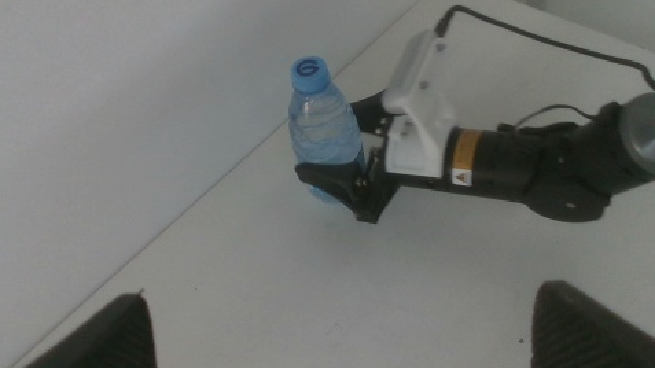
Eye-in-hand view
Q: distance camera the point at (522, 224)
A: 58.8 cm
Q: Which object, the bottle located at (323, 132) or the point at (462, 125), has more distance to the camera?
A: the point at (462, 125)
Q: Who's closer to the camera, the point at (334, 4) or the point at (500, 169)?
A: the point at (500, 169)
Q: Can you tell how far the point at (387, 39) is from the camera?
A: 79.3 cm
